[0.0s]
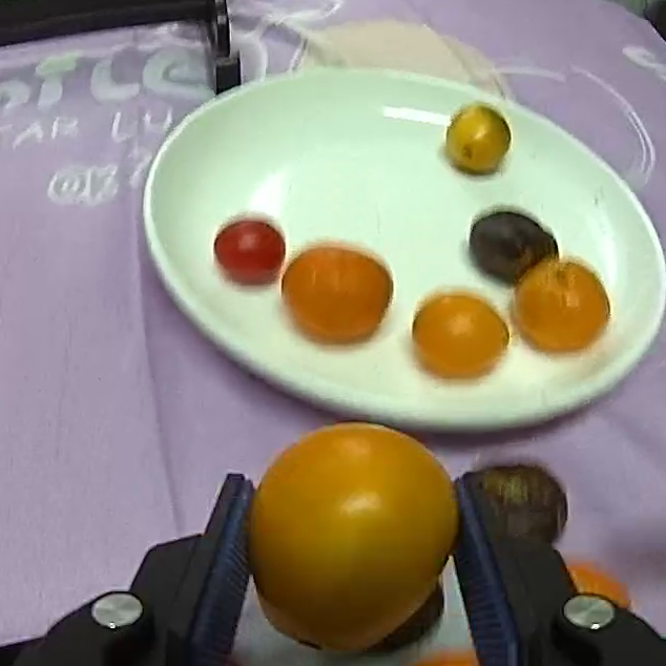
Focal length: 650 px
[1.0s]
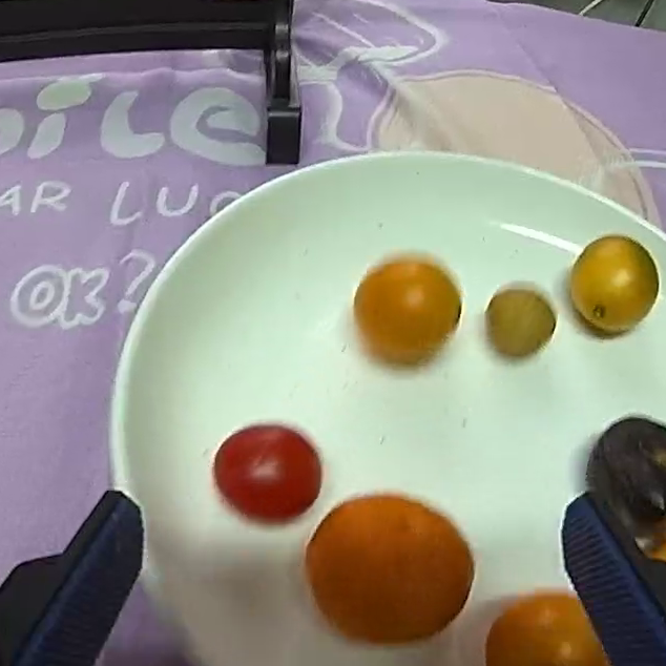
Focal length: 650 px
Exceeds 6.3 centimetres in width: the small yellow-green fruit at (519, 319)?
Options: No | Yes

No

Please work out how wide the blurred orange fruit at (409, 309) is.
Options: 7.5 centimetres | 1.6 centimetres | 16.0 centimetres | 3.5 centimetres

3.5 centimetres

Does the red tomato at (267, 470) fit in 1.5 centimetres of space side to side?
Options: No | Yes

No

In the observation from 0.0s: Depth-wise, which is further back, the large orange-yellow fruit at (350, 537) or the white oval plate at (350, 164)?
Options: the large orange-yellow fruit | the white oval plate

the white oval plate

